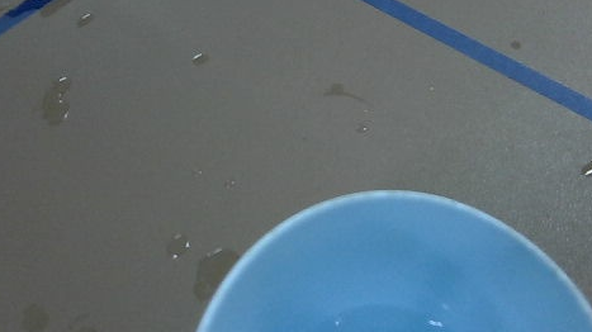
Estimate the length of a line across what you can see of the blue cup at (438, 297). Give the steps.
Actual size ≈ 9.1 cm
Edges: (214, 297), (582, 297)
Size in the image = 582 - 214 = 368 px
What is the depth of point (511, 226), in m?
0.21
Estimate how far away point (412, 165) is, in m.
0.22
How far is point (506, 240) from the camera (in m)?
0.16
